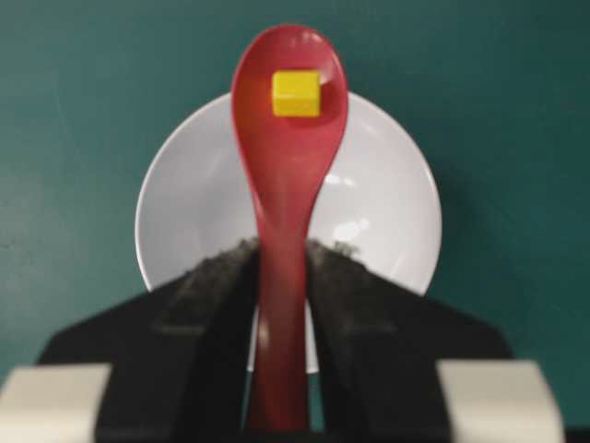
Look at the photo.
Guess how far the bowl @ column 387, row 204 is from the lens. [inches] approx. 12.9 inches
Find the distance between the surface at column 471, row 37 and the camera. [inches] approx. 15.4 inches
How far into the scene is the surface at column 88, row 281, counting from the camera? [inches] approx. 14.1 inches
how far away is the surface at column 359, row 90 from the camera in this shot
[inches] approx. 15.1 inches
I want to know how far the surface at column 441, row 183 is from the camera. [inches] approx. 14.4 inches
